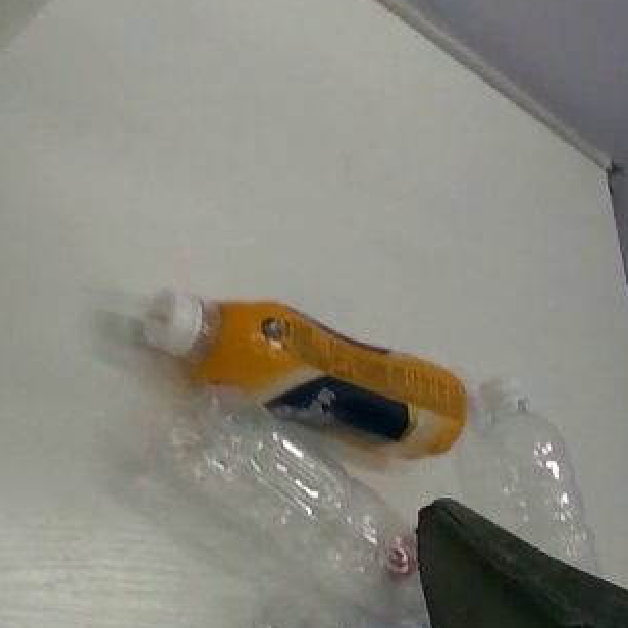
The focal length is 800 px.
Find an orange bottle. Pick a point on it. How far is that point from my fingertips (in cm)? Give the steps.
Where the fingertips would meet: at (196, 508), depth ≈ 14.9 cm
Orange bottle: at (392, 400), depth ≈ 46.3 cm
Forward = object depth - fingertip depth = 46.3 - 14.9 = 31.4 cm
Right of the fingertips ≈ 10.1 cm
Down from the fingertips ≈ -2.8 cm
Total distance = sqrt(forward^2 + right^2 + down^2) = sqrt(31.4^2 + 10.1^2 + (-2.8)^2) = 33.1 cm
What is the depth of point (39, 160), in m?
0.418
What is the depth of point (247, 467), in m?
0.453
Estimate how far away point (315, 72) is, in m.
0.597
